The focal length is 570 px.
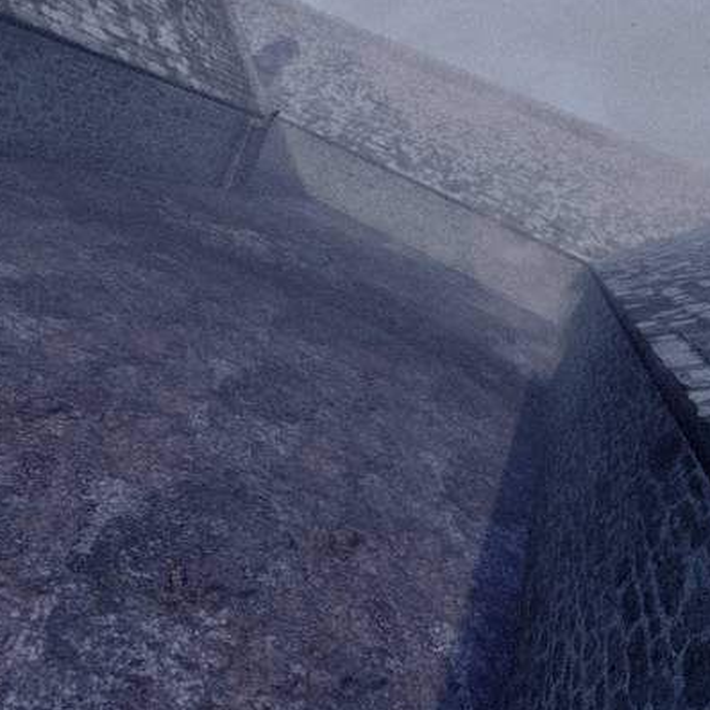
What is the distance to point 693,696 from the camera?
2.61 meters

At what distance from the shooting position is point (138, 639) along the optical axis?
3.90 metres

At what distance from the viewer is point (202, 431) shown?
255 inches

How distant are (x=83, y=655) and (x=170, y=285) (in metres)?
7.34

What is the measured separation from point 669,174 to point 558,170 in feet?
18.4

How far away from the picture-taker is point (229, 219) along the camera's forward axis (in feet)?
55.1

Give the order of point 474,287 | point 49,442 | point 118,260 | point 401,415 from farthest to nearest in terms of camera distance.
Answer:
point 474,287 → point 118,260 → point 401,415 → point 49,442

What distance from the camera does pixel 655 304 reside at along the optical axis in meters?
8.97

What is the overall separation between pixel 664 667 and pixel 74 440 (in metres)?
4.97

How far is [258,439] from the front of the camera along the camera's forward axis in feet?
22.5

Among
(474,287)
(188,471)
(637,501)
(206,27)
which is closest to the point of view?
(637,501)

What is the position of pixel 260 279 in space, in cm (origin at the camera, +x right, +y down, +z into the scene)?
(-214, -167, 1268)

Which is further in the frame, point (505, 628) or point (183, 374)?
point (183, 374)

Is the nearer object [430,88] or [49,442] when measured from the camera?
[49,442]

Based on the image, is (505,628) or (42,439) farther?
(505,628)

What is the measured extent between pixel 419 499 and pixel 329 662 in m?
3.01

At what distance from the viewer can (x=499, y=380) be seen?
13.8 meters

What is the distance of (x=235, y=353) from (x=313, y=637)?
16.3ft

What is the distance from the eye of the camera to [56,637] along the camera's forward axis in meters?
3.65

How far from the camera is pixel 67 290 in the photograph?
8123 millimetres

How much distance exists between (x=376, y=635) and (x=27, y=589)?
2.77m

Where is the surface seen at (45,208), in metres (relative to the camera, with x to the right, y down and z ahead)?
(-6.00, -2.83, 10.82)

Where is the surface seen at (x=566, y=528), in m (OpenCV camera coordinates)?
(2.19, 1.81, 6.07)
